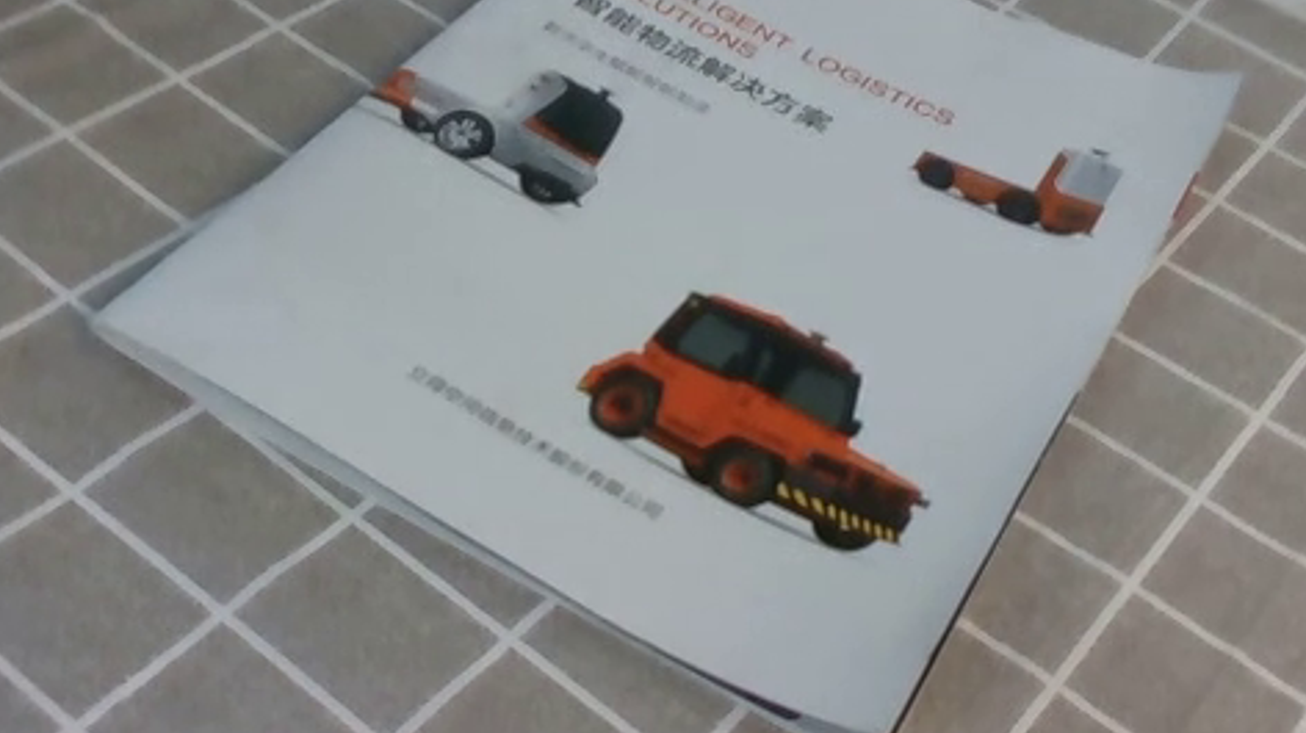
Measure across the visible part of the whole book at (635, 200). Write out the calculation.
True span ≈ 21.3 cm
Edge pixels: (397, 71), (1058, 430)
Span in pixels = sqrt((1058 - 397)^2 + (430 - 71)^2) = 752 px
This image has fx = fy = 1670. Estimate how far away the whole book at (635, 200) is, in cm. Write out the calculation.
Depth = focal length * true span / span in pixels = 1670 * 21.3 / 752 = 47.3 cm
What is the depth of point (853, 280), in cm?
46.3
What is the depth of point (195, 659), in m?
0.357
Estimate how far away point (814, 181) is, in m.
0.490
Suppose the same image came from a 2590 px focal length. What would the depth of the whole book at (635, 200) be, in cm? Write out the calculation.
Depth = focal length * true span / span in pixels = 2590 * 21.3 / 752 = 73.4 cm
